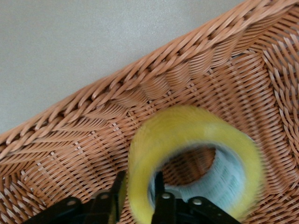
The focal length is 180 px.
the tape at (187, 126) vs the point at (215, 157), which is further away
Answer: point at (215, 157)
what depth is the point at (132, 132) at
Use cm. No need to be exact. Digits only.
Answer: 18
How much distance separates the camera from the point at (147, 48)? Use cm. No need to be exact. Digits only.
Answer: 17
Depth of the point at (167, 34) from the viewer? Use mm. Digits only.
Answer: 167
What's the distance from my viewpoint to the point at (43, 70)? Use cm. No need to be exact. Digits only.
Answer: 17
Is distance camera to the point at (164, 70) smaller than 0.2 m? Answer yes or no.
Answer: yes
